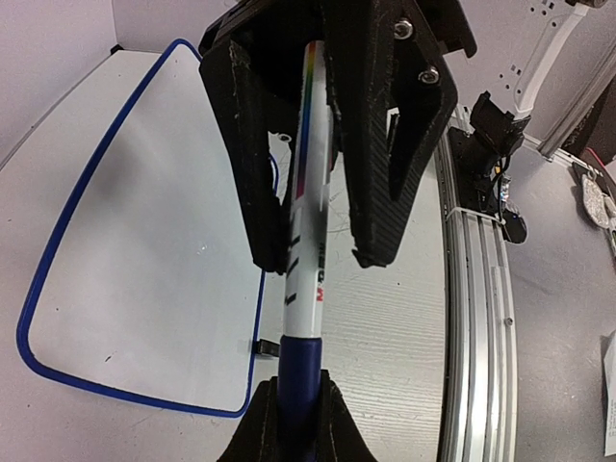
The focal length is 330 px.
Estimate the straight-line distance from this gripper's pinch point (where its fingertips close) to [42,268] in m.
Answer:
0.135

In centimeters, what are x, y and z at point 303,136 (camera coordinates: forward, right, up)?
(8.7, 0.1, 2.4)

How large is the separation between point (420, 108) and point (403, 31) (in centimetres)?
2.6

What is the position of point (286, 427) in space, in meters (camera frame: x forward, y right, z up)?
(0.069, -0.003, -0.049)

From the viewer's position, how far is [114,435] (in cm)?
23.6

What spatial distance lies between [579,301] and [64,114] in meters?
0.956

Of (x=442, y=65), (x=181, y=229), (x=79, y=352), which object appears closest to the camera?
(x=442, y=65)

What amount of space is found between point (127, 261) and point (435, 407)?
0.329 meters

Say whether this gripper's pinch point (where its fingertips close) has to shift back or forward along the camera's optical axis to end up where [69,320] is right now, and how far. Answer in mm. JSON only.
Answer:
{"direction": "forward", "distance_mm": 40}

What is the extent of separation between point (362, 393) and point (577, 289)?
1.409 ft

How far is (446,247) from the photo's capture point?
0.424 metres

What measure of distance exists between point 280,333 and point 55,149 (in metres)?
0.450

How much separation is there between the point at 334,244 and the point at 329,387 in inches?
12.78

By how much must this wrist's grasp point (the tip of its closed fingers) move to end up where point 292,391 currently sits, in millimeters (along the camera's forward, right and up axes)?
(-22, -2, 12)

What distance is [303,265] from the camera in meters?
0.078

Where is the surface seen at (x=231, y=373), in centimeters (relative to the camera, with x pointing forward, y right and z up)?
(25.1, -5.7, -12.4)

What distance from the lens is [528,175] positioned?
551 millimetres

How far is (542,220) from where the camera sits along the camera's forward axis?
0.484 metres

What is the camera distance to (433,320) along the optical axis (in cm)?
35.8

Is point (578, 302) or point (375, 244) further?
point (578, 302)

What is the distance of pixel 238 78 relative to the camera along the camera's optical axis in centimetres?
9.1

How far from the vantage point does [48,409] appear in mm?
230

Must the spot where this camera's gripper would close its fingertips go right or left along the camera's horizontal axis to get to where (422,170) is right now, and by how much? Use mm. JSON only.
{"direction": "right", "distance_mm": 35}

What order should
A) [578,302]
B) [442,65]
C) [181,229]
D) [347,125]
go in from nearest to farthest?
[347,125] → [442,65] → [181,229] → [578,302]

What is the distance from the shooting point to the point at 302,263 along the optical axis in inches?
3.07

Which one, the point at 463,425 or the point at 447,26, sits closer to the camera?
the point at 447,26

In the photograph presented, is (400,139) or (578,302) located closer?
(400,139)
